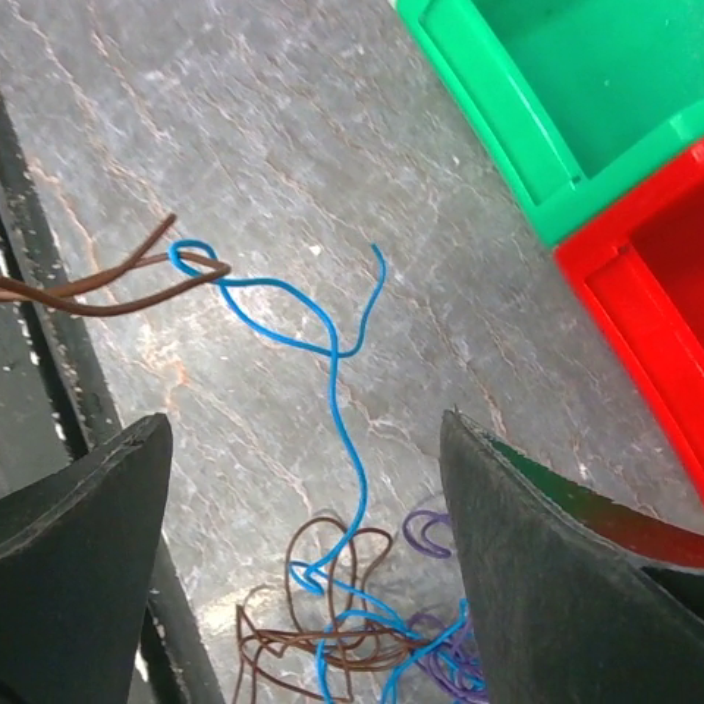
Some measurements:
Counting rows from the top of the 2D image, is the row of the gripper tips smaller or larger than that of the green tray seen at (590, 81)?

larger

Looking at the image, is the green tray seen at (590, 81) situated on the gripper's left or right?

right

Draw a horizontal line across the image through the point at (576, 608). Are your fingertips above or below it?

above

